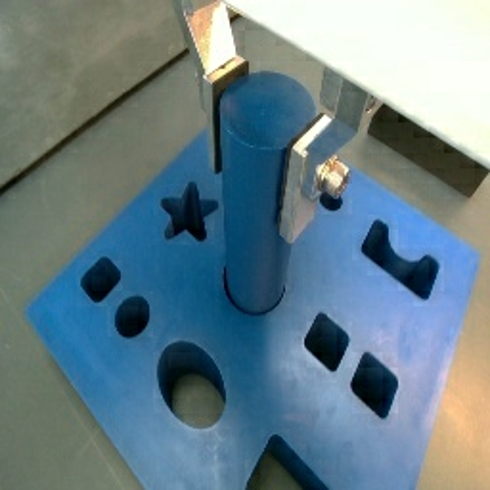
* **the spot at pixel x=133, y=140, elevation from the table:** 0.0cm
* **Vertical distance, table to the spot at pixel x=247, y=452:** 4.9cm
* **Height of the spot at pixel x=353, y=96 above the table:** 16.6cm
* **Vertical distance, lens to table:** 22.3cm
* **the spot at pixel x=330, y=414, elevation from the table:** 4.9cm
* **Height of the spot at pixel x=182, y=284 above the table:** 4.9cm
